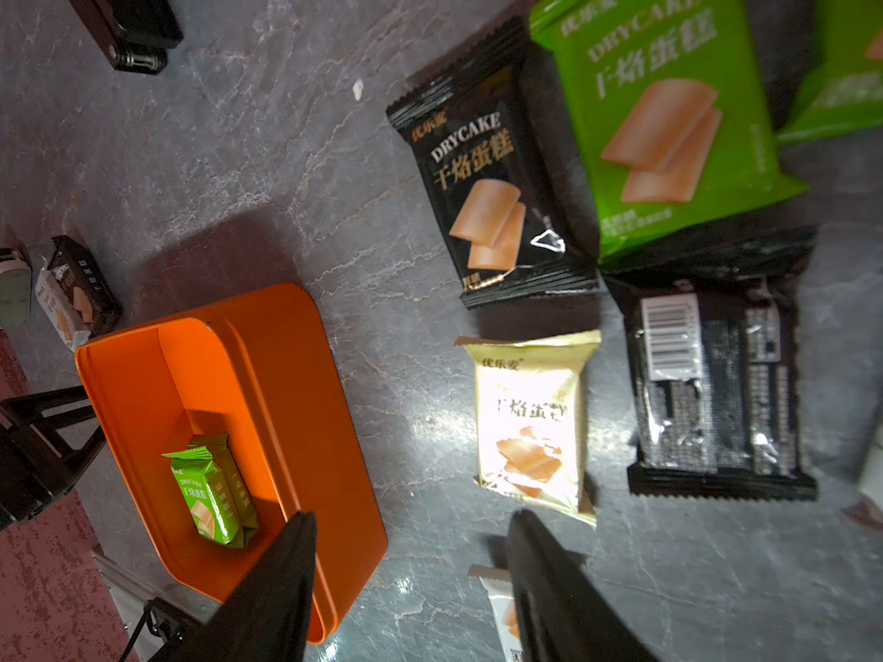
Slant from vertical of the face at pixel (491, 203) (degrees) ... 86°
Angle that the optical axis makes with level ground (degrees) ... 59°
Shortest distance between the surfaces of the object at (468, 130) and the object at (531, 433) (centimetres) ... 1.2 cm
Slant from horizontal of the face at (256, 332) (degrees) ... 87°
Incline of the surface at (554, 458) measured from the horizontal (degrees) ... 1°
